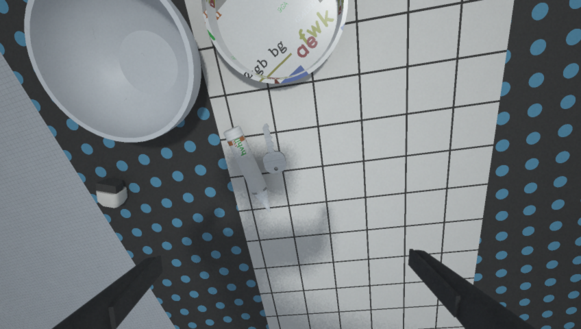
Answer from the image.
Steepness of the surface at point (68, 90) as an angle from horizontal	78 deg
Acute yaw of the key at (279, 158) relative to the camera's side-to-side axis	78 deg
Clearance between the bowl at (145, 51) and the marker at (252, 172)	3.3 cm
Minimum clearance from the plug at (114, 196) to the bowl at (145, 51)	6.7 cm
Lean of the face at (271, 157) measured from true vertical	90 deg
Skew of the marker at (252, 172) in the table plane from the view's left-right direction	69 deg
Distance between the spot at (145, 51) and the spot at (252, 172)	13.7 cm
